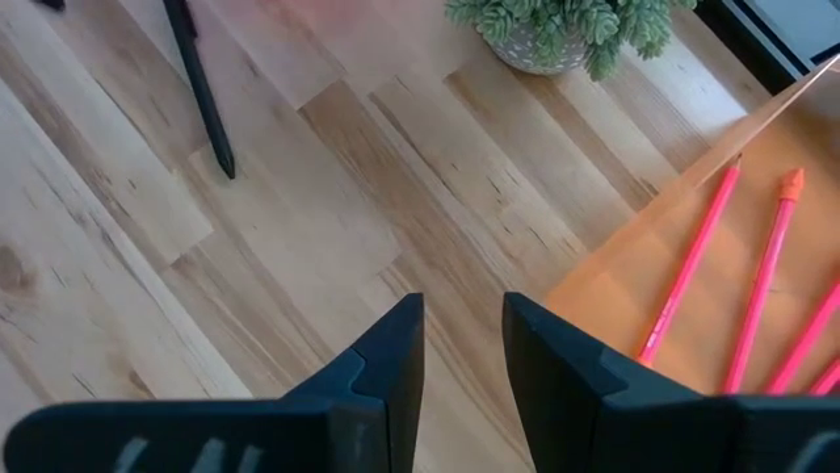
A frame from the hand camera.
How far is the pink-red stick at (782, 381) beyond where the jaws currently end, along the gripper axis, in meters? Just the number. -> 0.133
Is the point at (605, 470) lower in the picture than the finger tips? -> yes
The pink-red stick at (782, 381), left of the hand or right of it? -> right
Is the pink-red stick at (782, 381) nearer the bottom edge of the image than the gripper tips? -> yes
